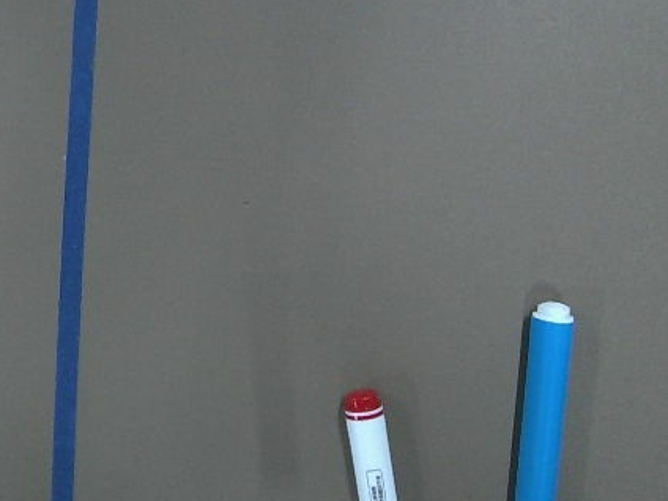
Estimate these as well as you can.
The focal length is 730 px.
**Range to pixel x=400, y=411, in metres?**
0.301 metres

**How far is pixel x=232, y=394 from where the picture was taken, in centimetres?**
30.5 centimetres

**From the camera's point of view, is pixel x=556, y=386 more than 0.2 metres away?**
Yes

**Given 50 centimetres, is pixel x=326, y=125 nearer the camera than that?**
Yes

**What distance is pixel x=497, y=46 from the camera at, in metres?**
0.285 metres

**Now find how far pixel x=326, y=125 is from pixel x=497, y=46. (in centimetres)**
7.3 centimetres

